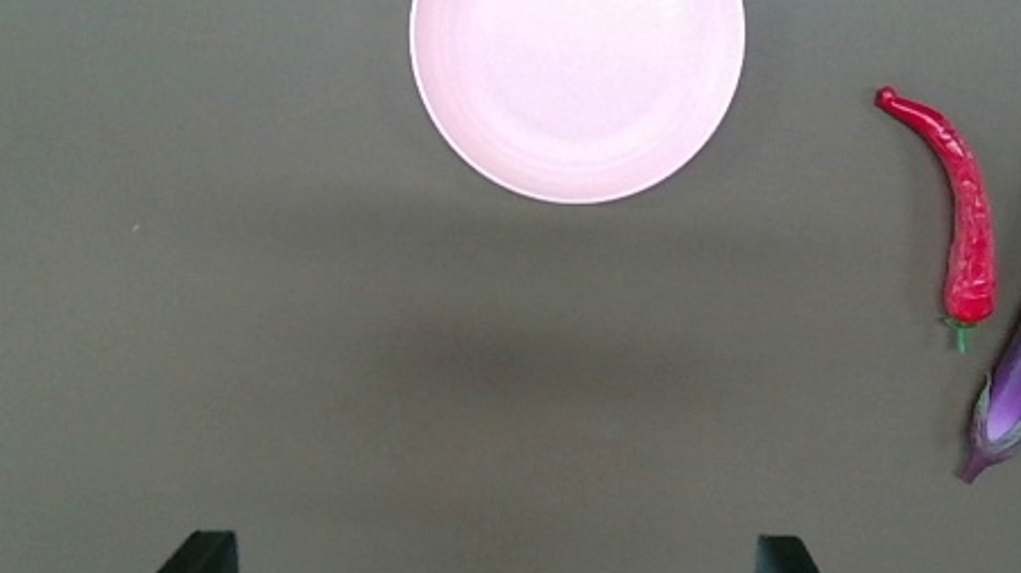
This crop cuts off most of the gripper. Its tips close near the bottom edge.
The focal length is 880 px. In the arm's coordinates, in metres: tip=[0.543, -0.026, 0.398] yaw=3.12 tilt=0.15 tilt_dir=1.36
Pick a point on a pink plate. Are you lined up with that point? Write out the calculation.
Pink plate: pixel (580, 32)
Spot straight below the gripper: (555, 176)
Error right in the picture ≈ 0.016 m
Error up in the picture ≈ 0.086 m
Picture right, in the arm's axes = (cos(yaw), sin(yaw)) = (cos(3.12), sin(3.12)) = (-1.000, 0.022)
Picture up, in the arm's axes = (-sin(yaw), cos(yaw)) = (-0.022, -1.000)
Move = error right · picture right + error up · picture up = 0.016 · (-1.000, 0.022) + 0.086 · (-0.022, -1.000) = (-0.018, -0.086) m
Target = tip + move = (0.543, -0.026) + (-0.018, -0.086) = (0.525, -0.112) m
Length of the move = √((-0.018)² + (-0.086)²) = 0.088 m
Lined up (within 0.02 m)? 0.088 ≥ 0.02, so no
